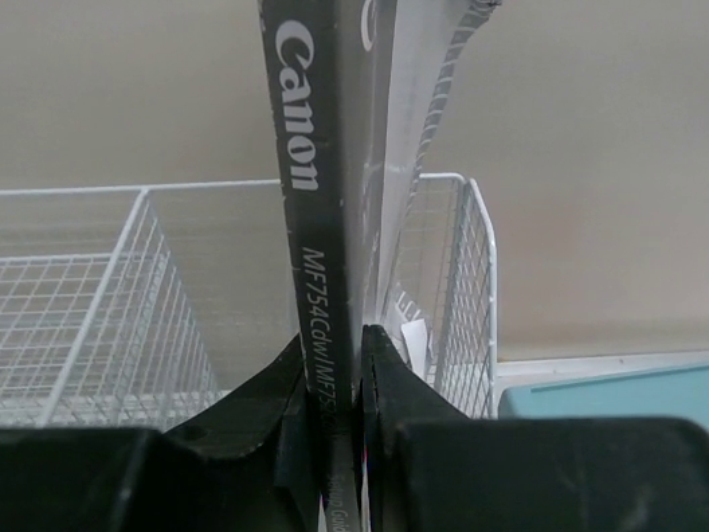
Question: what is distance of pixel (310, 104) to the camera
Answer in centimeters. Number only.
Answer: 6.1

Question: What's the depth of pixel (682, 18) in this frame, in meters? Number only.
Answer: 0.299

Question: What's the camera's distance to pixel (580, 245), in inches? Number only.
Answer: 16.6

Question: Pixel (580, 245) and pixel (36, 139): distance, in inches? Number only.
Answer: 15.7

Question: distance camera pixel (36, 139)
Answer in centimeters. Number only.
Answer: 33.3

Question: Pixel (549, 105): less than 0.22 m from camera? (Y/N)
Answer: N

